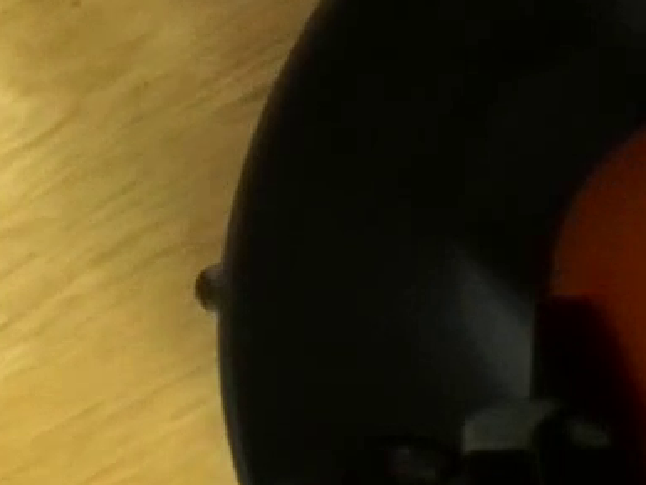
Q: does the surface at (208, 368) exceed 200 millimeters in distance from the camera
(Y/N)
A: Y
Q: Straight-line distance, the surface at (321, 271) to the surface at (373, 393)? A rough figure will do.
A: 26 millimeters
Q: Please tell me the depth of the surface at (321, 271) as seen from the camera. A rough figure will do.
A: 201 millimeters
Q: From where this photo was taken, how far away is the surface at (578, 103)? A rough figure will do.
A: 224 millimeters
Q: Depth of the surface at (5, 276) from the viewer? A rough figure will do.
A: 237 millimeters
